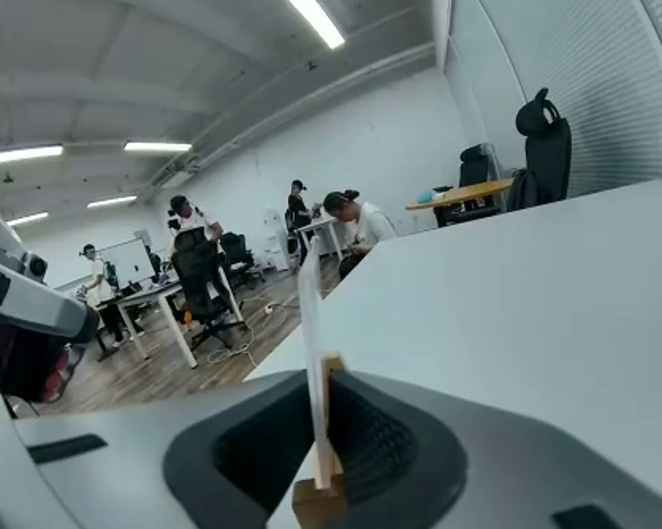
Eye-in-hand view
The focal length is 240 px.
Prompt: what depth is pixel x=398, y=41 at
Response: 3009 millimeters.

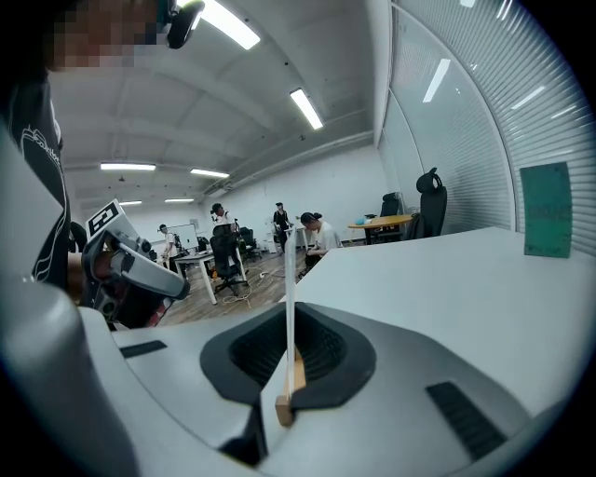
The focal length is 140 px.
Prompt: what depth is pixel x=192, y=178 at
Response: 4715 millimeters.

